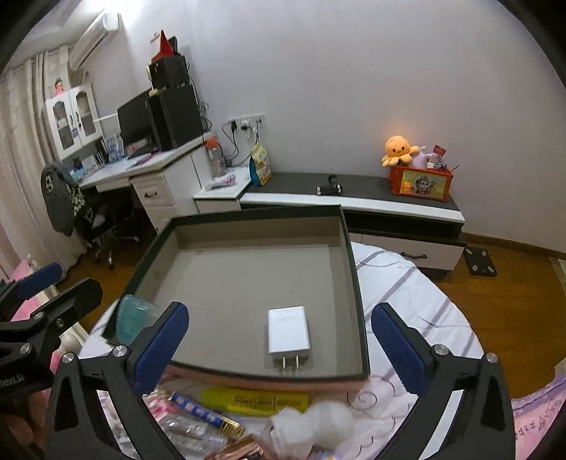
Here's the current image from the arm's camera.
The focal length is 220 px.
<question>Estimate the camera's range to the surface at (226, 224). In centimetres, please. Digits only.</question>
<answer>33.5</answer>
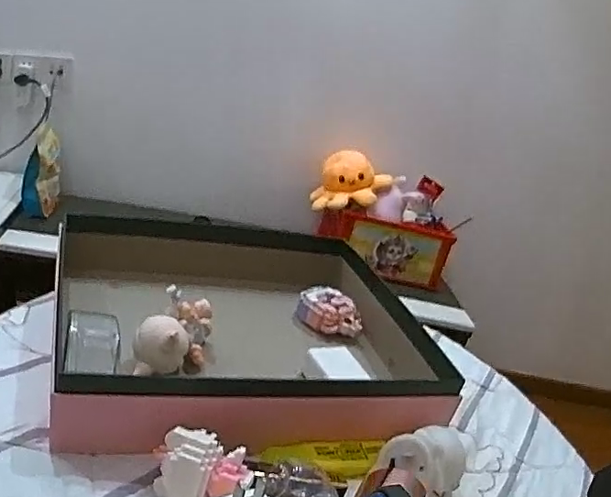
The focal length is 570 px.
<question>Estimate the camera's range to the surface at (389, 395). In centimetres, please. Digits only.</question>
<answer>36.3</answer>
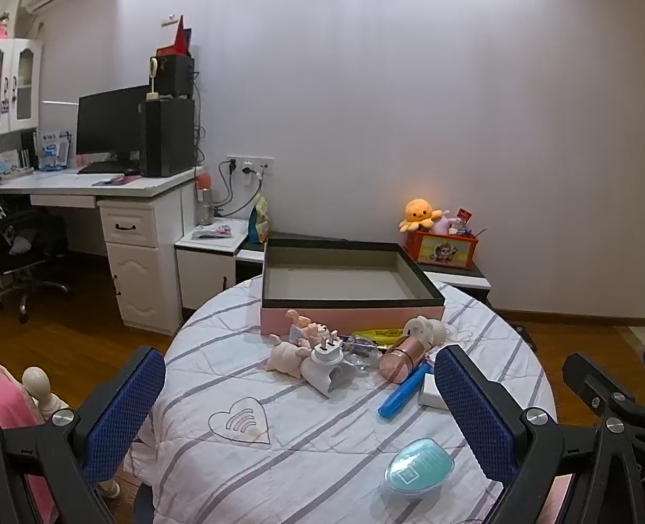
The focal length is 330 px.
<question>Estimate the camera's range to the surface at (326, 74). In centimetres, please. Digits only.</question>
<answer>138.9</answer>
